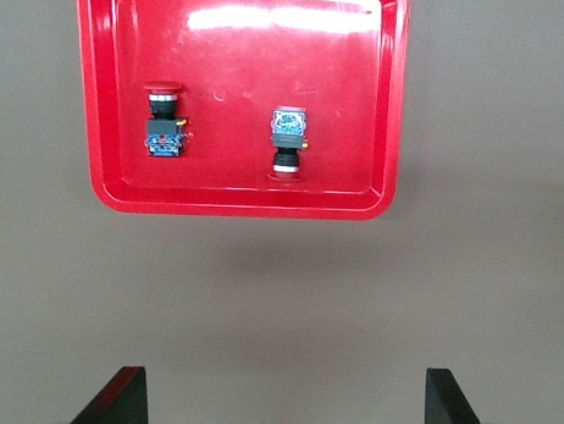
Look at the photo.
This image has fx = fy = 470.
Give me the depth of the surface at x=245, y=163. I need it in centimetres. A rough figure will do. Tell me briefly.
Approximately 54 centimeters.
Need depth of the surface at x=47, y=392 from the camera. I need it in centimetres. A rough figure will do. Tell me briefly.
About 63 centimeters from the camera.
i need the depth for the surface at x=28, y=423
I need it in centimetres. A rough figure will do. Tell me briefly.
Looks like 65 centimeters.
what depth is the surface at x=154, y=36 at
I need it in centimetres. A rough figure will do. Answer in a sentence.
That's 51 centimeters.
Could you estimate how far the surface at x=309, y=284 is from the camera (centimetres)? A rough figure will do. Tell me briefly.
58 centimeters or so.
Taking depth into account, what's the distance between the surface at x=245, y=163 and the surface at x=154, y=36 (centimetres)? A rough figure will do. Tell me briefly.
Around 17 centimeters.
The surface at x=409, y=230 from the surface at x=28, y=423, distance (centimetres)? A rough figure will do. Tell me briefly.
Around 55 centimeters, point to point.
